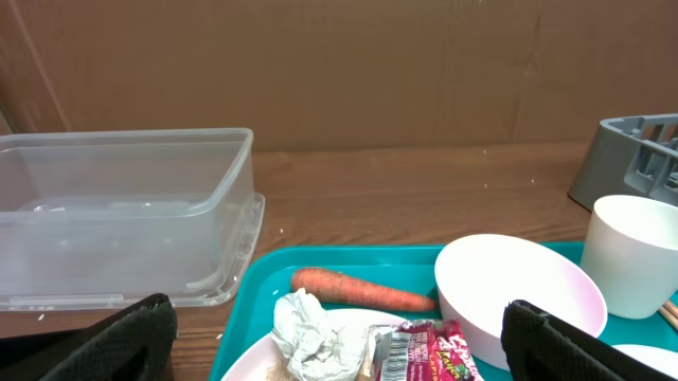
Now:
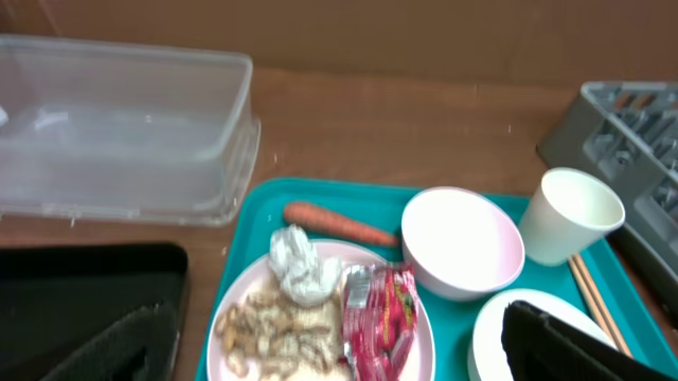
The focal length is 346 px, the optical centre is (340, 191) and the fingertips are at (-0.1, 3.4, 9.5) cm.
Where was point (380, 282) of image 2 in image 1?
[421, 351]
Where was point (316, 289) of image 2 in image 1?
[336, 370]
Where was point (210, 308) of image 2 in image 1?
out of view
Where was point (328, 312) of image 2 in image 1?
out of view
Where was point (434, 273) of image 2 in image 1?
[490, 333]
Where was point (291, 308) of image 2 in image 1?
out of view
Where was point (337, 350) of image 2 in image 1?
out of view
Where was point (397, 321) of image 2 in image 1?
out of view
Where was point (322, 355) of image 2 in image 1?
out of view
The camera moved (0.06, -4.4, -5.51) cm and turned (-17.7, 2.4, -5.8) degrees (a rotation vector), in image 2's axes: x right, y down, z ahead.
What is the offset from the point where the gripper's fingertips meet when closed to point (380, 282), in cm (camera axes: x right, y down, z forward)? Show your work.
Same point in image 1: (421, 351)
Lens distortion: small
Without the rotation = (421, 351) rotated by (17.7, -2.4, 5.8) degrees = (390, 239)
Parallax in y = 239 - 282 = -43 px
Pixels from centre = 239 - 191 = 48 px
Depth = (focal length × move down - pixels from centre × move ahead) / parallax = (346 × (-4.4) - 48 × (-5.51)) / (-43) = (-1522.4 - (-264.48)) / (-43) = -1257.92 / (-43) = 29.3 cm
Right of the camera = (x - centre x) × depth / focal length = (380 - 340) × 29.3 / 346 = 3.4 cm
Down from the camera = (y - centre y) × depth / focal length = (282 - 191) × 29.3 / 346 = 7.7 cm
From the fingertips = (right, down, depth) - fingertips = (3.4, 7.7, 29.3) - (-0.1, 3.4, 9.5) = (3.5, 4.3, 19.8) cm
Would closing now pinch that exact spot? no
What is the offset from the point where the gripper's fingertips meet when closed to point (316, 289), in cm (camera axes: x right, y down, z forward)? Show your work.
Same point in image 1: (336, 370)
Lens distortion: small
Without the rotation = (336, 370) rotated by (17.7, -2.4, 5.8) degrees = (311, 248)
Parallax in y = 248 - 289 = -41 px
Pixels from centre = 248 - 191 = 57 px
Depth = (focal length × move down - pixels from centre × move ahead) / parallax = (346 × (-4.4) - 57 × (-5.51)) / (-41) = (-1522.4 - (-314.07)) / (-41) = -1208.33 / (-41) = 29.5 cm
Right of the camera = (x - centre x) × depth / focal length = (316 - 340) × 29.5 / 346 = -2.0 cm
Down from the camera = (y - centre y) × depth / focal length = (289 - 191) × 29.5 / 346 = 8.4 cm
From the fingertips = (right, down, depth) - fingertips = (-2.0, 8.4, 29.5) - (-0.1, 3.4, 9.5) = (-1.9, 5.0, 20.0) cm
Would closing now pinch that exact spot? no
